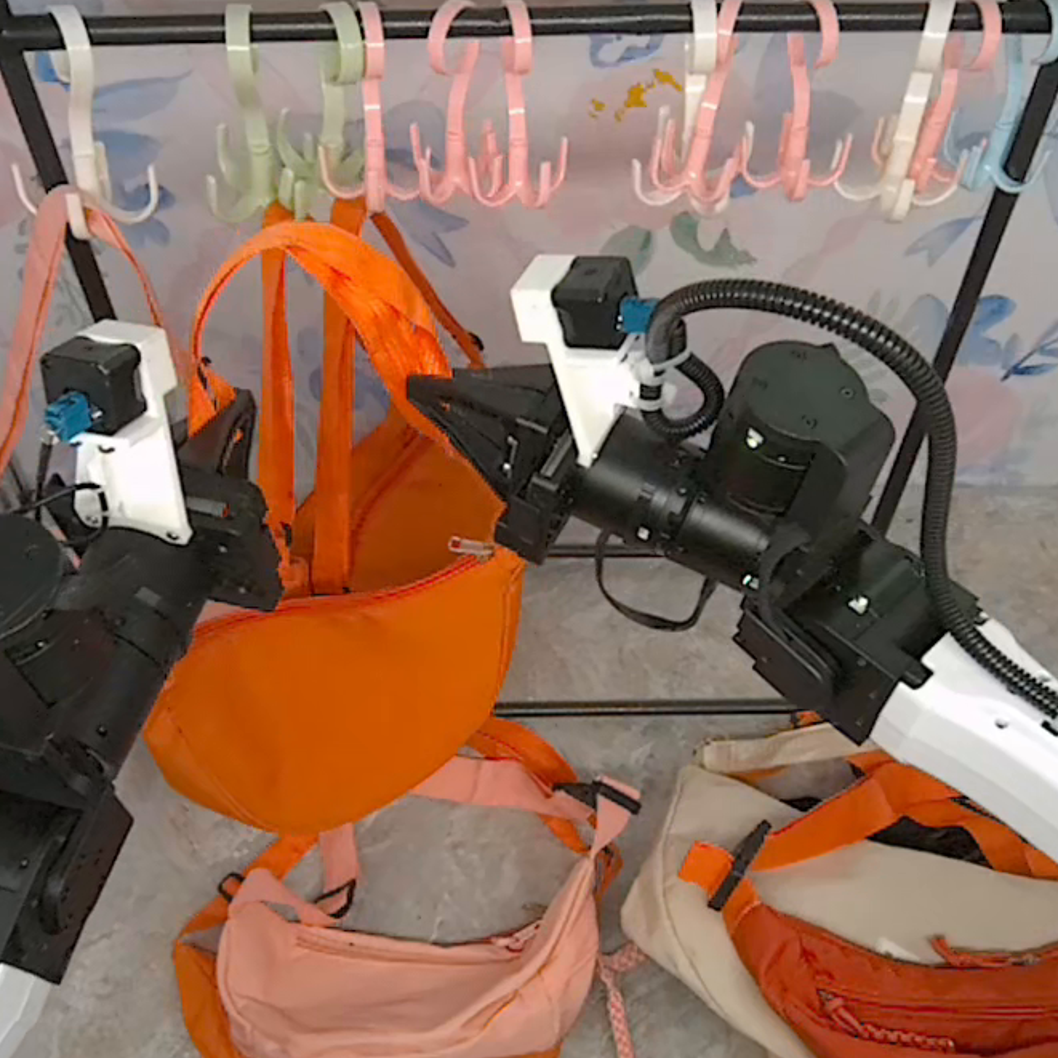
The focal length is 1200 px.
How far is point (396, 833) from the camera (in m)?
0.995
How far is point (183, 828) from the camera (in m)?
0.996
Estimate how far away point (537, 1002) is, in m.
0.807
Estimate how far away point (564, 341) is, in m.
0.523
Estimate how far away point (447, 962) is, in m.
0.886
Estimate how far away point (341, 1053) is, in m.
0.789
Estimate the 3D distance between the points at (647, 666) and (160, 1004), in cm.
50.4
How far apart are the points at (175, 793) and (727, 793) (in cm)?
41.7
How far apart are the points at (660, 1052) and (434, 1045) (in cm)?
19.4
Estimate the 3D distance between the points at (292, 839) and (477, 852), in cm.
15.5
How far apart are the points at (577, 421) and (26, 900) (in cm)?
30.3
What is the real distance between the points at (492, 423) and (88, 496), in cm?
20.3
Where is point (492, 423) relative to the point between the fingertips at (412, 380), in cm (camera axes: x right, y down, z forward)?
4.1, 2.0, 1.1
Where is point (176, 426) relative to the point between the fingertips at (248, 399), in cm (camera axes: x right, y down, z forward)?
-2.6, 2.0, -3.6
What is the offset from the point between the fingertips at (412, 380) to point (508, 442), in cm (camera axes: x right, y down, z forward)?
4.9, 3.6, -3.1
